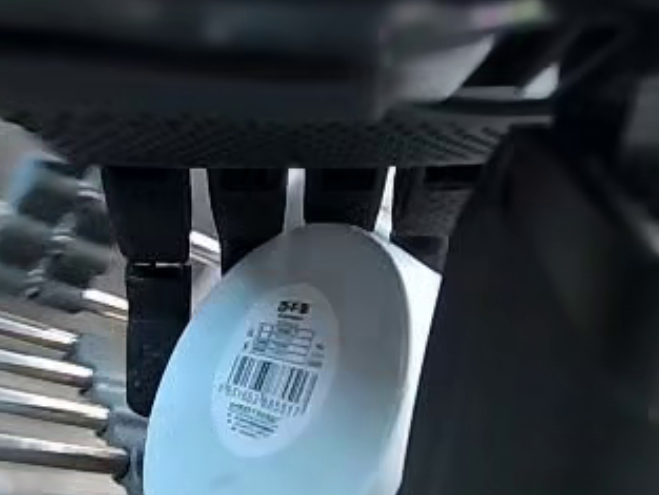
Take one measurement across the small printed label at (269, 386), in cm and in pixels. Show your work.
Real span ≈ 3.1 cm
Endpoints: (239, 454), (313, 289)
Span in the image = √((313 - 239)² + (454 - 289)²) = 181 px
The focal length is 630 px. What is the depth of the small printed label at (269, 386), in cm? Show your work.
Distance from the camera = focal length × real span / span in the image = 630 × 3.1 / 181 = 10.8 cm
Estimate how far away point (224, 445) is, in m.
0.107
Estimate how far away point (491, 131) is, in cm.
6.9
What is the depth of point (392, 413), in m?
0.085
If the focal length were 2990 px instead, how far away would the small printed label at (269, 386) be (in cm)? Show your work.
Distance from the camera = focal length × real span / span in the image = 2990 × 3.1 / 181 = 51.2 cm
